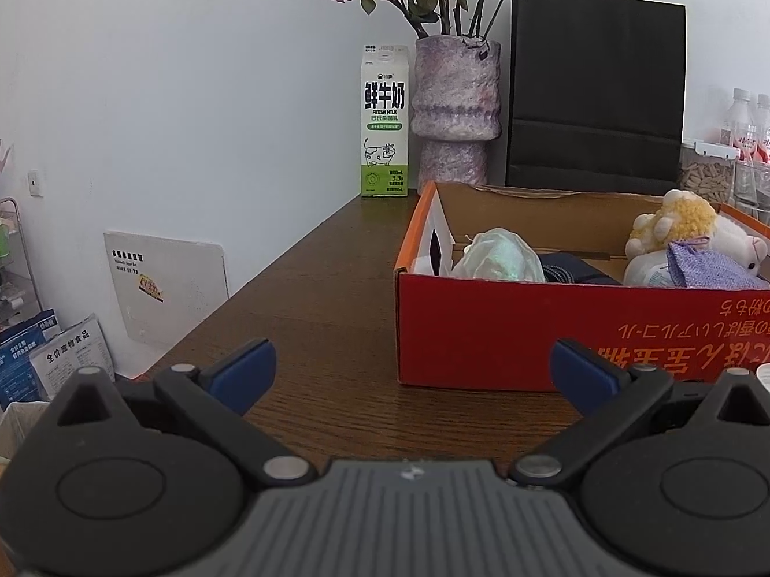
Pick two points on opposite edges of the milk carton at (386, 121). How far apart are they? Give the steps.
Physical size: about 7.0 cm
Opposite edges: (361, 121), (408, 121)
Size in pixels = 408 - 361 = 47 px
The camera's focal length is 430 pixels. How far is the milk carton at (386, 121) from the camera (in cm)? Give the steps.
Distance = focal length * physical size / size in pixels = 430 * 7.0 / 47 = 64.0 cm
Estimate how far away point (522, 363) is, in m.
0.219
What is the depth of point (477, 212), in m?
0.429
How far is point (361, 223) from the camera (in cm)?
53.5
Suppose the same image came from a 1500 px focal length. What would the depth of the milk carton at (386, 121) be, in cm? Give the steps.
Distance = focal length * physical size / size in pixels = 1500 * 7.0 / 47 = 223.4 cm
